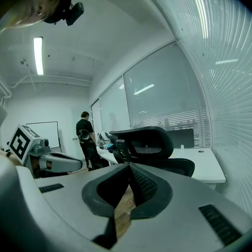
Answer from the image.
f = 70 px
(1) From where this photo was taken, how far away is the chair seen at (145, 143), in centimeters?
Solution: 30 centimeters
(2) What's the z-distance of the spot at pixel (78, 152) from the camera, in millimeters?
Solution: 2707 millimeters
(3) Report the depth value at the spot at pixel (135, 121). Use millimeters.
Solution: 1386 millimeters
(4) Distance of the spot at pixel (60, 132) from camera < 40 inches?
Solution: No
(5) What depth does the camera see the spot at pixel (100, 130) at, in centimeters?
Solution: 253 centimeters
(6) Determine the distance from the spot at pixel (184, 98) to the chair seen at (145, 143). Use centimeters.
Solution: 90 centimeters
